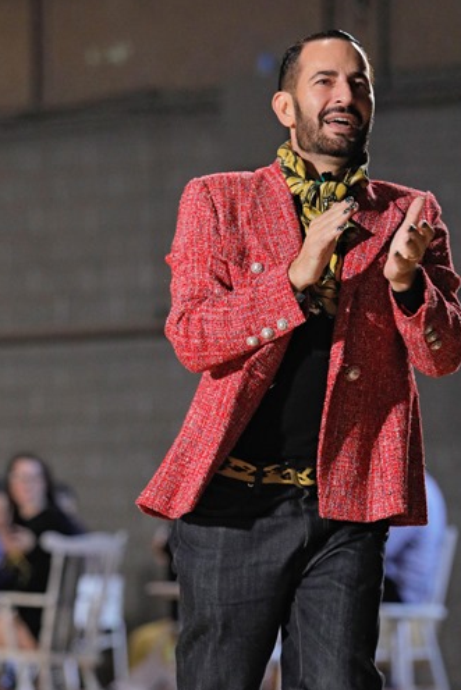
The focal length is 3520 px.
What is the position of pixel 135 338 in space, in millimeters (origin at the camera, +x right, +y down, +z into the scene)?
(-537, -35, 19979)

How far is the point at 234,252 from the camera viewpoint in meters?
4.10

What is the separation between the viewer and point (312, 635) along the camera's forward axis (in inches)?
157

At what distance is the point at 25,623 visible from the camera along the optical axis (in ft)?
44.8

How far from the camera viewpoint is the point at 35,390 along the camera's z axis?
2031 cm

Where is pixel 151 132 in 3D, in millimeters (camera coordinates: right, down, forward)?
(-448, -1199, 19936)

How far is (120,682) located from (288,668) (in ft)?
31.3

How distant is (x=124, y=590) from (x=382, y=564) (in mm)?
15637

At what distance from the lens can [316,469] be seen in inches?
157

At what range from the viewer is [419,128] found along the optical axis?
19.2 meters

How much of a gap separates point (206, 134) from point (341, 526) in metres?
15.8

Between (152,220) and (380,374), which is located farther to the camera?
(152,220)

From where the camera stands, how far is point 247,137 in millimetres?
19345

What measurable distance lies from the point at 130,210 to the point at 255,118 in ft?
3.65

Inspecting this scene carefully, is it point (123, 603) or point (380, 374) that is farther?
point (123, 603)

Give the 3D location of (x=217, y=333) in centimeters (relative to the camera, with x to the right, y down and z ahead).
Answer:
(-1, -1, 392)

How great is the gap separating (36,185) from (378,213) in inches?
640

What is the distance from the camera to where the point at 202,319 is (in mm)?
3967

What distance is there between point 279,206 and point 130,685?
9285mm

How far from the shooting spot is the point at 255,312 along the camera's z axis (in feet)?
12.8

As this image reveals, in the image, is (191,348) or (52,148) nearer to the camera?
(191,348)
